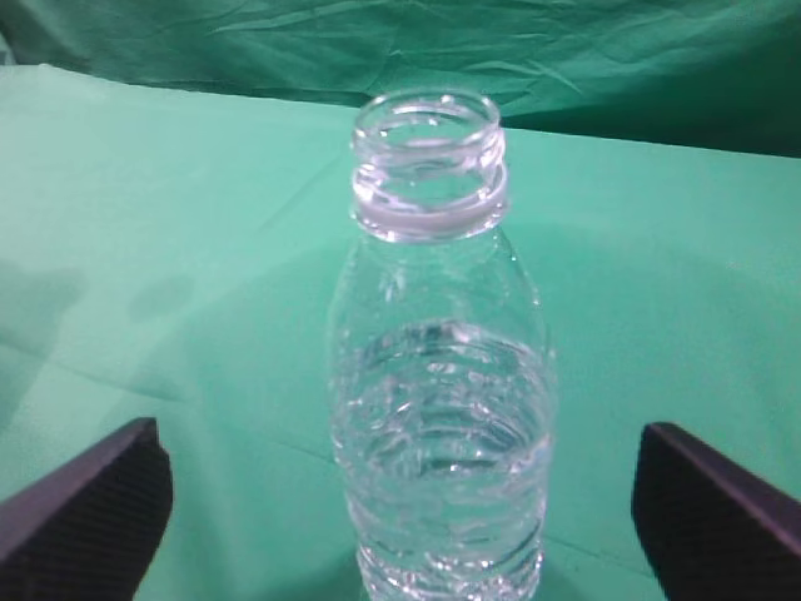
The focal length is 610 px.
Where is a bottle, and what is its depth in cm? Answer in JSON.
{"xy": [443, 262], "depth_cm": 37.1}
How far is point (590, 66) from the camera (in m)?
0.503
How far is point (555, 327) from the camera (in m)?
0.326
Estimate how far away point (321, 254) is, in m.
0.398
